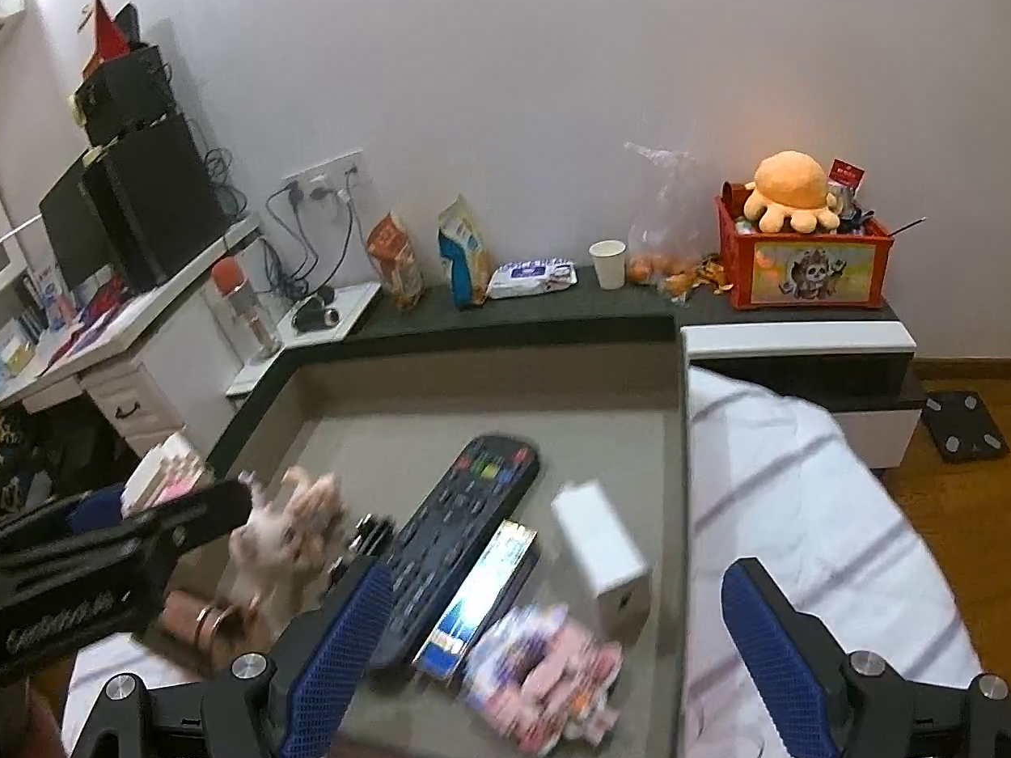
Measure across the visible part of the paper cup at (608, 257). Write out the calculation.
Actual size ≈ 10.8 cm
Edge pixels: (608, 239), (608, 290)
Apparent size = 290 − 239 = 51 px
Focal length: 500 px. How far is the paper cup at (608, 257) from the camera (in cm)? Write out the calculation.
Distance = focal length × actual size ÷ apparent size = 500 × 10.8 ÷ 51 = 105.9 cm
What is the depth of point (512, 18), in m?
0.726
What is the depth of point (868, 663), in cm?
6.8
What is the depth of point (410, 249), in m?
1.094
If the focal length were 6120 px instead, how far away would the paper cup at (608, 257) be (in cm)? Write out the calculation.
Distance = focal length × actual size ÷ apparent size = 6120 × 10.8 ÷ 51 = 1296.0 cm
